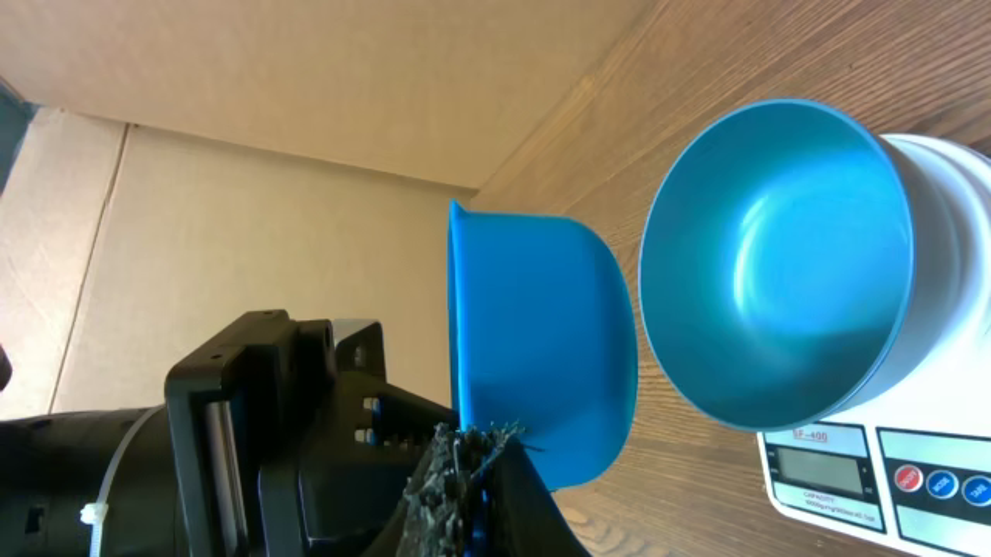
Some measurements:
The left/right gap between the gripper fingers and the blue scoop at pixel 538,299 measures 0.4 inches right.
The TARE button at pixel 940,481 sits 10.5 inches from the gripper's fingertips.
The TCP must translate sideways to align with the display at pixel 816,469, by 7.5 inches right.
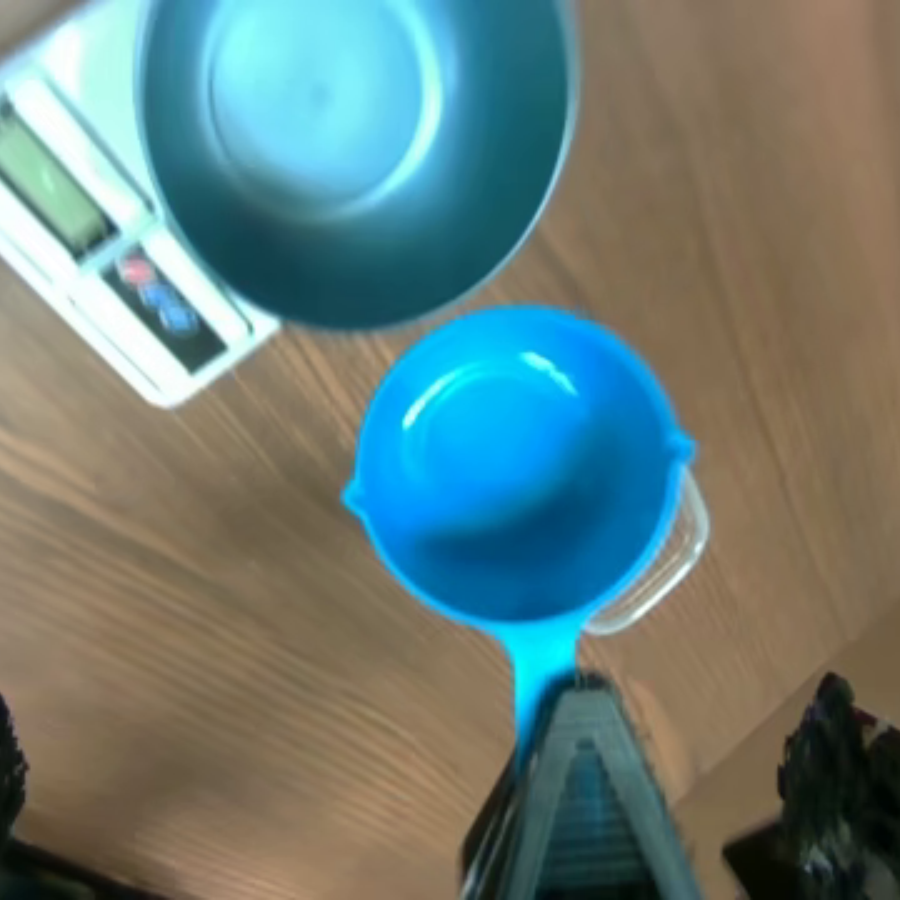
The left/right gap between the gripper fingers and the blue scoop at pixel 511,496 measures 1.1 inches right.
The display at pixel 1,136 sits 12.3 inches from the gripper's fingertips.
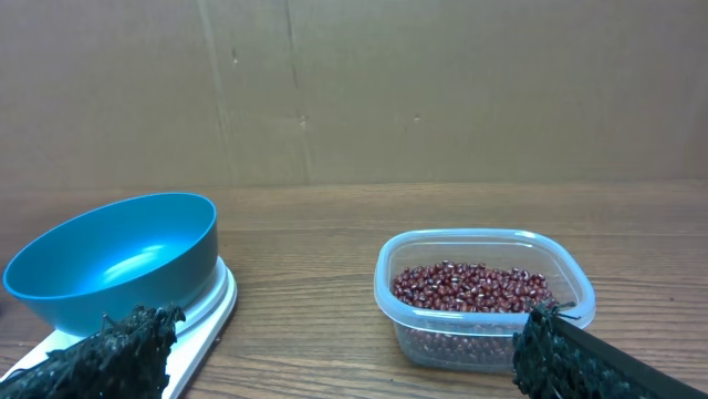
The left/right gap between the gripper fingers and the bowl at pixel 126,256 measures 9.6 inches left.
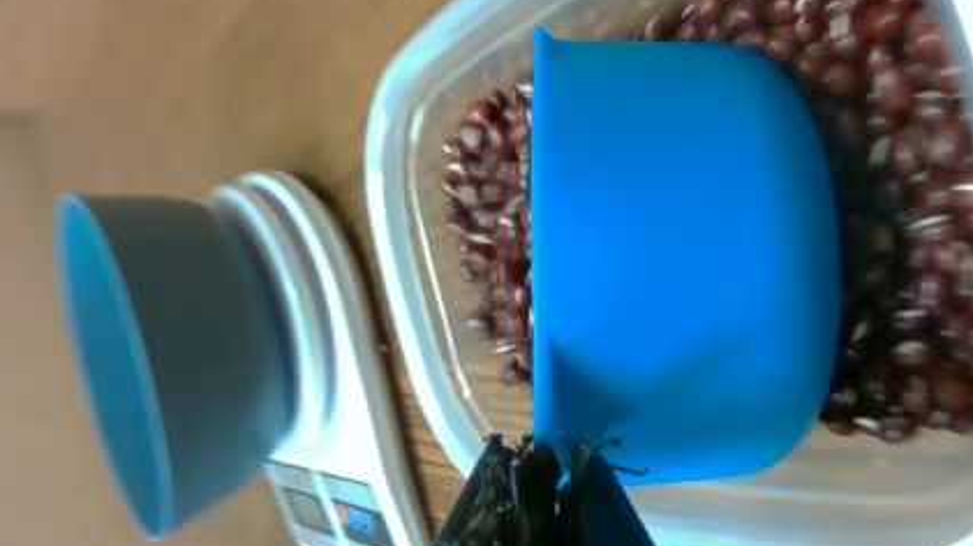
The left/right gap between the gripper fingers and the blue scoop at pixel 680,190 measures 0.7 inches right.
